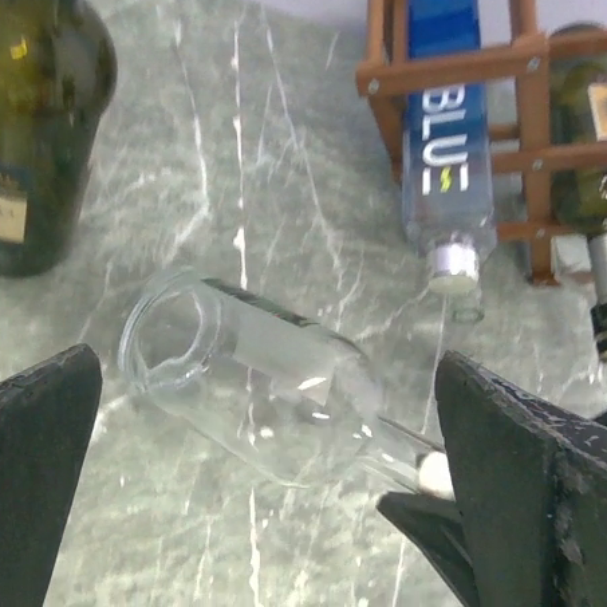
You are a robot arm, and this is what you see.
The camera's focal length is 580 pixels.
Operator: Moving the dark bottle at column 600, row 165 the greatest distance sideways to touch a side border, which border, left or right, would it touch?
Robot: Left.
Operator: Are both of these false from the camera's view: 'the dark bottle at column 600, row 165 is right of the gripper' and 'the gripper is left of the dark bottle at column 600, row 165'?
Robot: No.
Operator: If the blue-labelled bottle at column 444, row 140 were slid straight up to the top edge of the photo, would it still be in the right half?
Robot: Yes.
